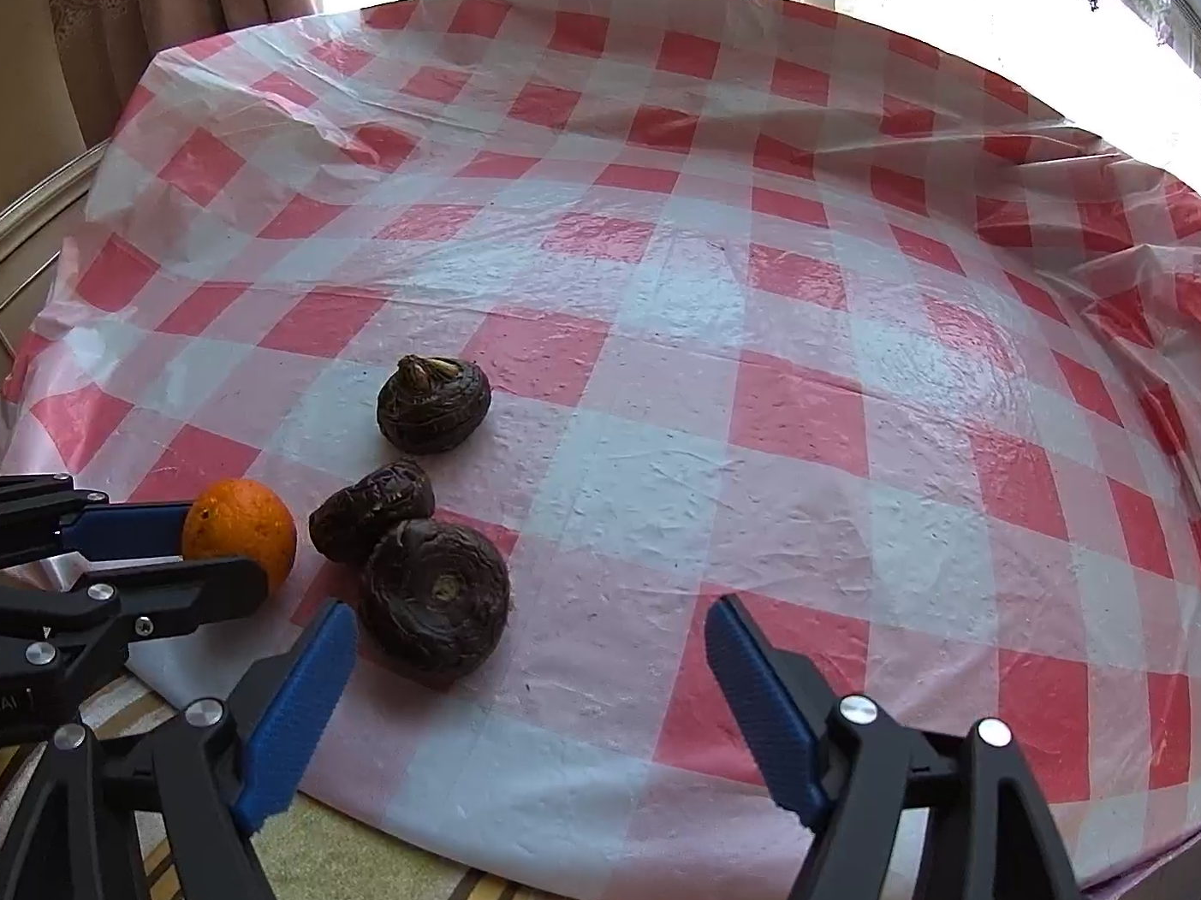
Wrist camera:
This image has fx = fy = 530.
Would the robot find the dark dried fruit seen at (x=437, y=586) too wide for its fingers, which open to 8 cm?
No
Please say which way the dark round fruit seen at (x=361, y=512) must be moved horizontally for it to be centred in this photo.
right
